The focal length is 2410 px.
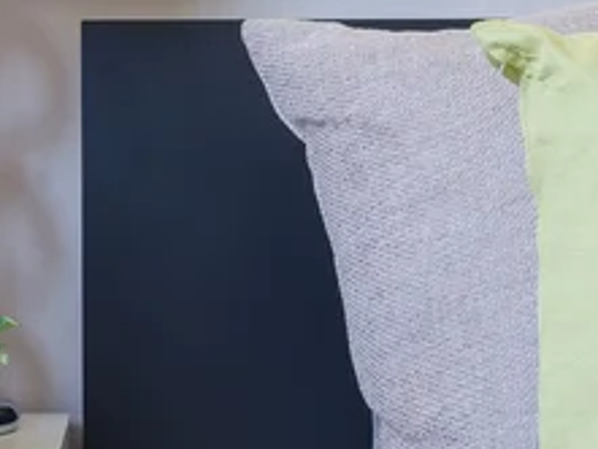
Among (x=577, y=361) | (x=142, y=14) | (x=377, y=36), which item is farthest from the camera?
(x=142, y=14)

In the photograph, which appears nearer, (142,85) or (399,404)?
(399,404)

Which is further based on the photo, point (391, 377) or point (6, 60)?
point (6, 60)

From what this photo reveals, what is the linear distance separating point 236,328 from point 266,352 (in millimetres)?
39

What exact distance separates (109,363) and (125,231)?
13 cm

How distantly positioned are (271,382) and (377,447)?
0.32 m

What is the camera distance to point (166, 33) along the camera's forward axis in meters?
2.43

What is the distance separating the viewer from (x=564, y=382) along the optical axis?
1.80 metres

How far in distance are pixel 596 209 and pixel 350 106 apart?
0.33 metres

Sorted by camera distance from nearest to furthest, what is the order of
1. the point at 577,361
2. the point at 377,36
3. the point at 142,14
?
1. the point at 577,361
2. the point at 377,36
3. the point at 142,14

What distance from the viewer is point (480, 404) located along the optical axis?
1.97 metres

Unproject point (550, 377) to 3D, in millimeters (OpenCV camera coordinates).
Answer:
(187, 114, 1809)

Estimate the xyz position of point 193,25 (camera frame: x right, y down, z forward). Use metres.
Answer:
(-0.11, -0.20, 2.43)

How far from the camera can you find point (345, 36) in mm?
2128

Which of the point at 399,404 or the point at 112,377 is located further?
the point at 112,377

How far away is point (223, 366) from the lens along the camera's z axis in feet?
7.99

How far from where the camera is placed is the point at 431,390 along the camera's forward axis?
6.56 ft

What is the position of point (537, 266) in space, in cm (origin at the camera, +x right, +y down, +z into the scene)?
(19, 3, 197)

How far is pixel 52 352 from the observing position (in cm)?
257

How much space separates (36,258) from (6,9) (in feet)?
0.87

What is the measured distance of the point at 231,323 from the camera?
2436mm

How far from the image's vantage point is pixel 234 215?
2430mm

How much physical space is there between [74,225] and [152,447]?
0.27 m
